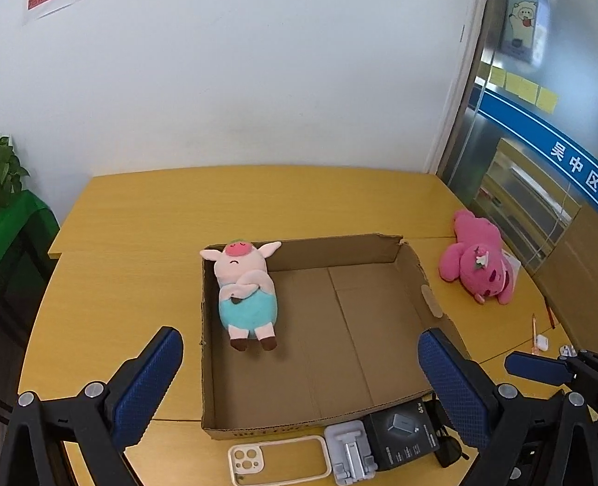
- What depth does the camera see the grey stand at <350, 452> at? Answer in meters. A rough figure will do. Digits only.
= 0.34
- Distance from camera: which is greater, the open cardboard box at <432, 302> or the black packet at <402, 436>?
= open cardboard box
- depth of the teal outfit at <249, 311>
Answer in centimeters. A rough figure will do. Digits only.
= 42
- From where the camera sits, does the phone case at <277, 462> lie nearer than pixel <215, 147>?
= yes
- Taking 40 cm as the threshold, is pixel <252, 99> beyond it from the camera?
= yes
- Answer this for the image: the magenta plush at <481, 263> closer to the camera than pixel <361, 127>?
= yes
